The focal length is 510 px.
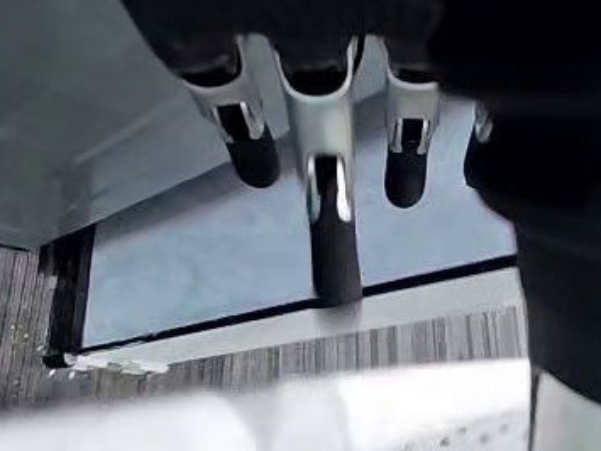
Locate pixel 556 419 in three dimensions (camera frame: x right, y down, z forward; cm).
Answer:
(4.6, 3.5, 8.3)

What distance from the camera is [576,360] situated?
0.237 ft

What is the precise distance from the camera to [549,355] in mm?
77

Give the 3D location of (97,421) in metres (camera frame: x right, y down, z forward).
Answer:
(-0.041, 0.040, 0.107)

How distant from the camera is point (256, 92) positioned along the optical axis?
0.472ft

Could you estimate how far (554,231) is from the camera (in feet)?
0.20

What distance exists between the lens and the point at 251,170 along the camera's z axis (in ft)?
0.56

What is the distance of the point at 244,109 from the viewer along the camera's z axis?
14.4 cm

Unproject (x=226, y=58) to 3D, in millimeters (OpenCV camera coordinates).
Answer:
(-16, -37, 124)

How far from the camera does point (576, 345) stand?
71 mm

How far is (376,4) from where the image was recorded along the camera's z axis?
67 mm

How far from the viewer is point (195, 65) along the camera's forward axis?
0.389 feet
